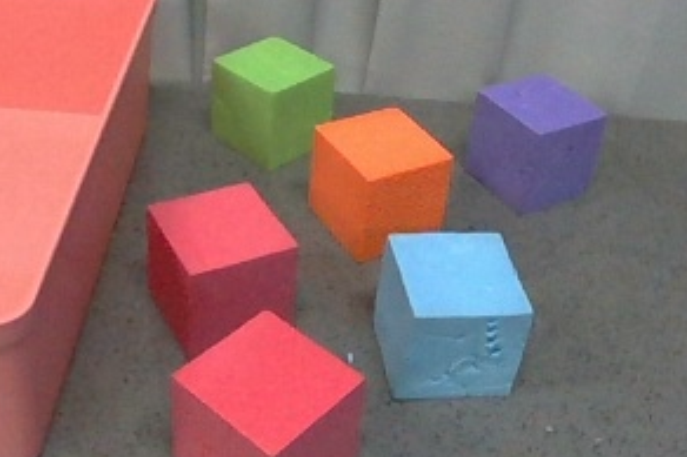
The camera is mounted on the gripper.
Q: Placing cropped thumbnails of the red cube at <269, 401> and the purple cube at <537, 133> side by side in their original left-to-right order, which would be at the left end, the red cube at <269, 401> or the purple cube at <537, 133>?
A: the red cube
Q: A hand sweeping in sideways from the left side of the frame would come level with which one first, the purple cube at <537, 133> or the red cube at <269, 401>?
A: the red cube
